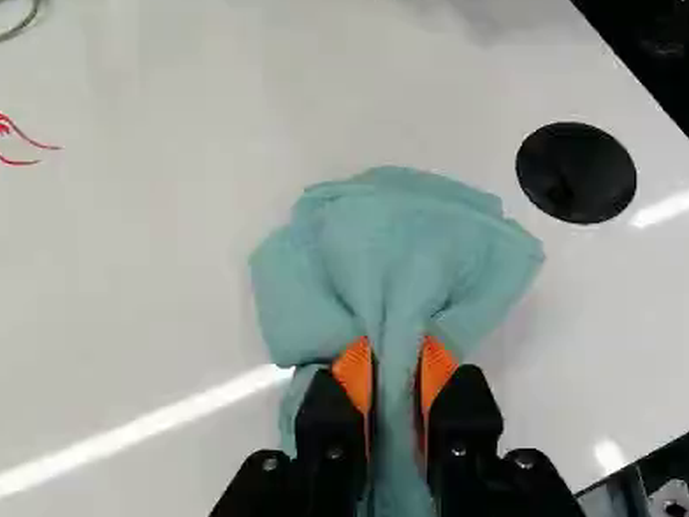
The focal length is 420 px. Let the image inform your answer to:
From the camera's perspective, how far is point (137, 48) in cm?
39.8

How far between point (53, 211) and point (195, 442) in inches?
8.15

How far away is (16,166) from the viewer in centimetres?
35.9

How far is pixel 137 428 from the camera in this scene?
0.873 feet

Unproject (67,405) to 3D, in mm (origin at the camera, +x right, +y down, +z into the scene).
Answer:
(-172, 93, 277)

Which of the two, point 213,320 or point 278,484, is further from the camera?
point 213,320

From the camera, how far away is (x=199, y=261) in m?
0.308

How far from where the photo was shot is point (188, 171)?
34.0 cm

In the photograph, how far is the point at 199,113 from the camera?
14.25 inches

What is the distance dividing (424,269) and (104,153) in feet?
0.976

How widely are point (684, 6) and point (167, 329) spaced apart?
1.595 feet

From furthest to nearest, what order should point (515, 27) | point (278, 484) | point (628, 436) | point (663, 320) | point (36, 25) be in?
point (36, 25) → point (515, 27) → point (663, 320) → point (628, 436) → point (278, 484)

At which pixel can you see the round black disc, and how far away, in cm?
(573, 173), 30.2 cm

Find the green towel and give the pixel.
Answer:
[392, 238]

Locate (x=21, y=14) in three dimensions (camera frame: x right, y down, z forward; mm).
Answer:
(-297, -225, 429)

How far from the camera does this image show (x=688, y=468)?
0.740 meters

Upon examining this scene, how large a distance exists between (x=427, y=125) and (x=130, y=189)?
0.232 metres

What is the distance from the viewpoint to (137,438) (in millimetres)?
264

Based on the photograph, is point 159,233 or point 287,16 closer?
point 159,233
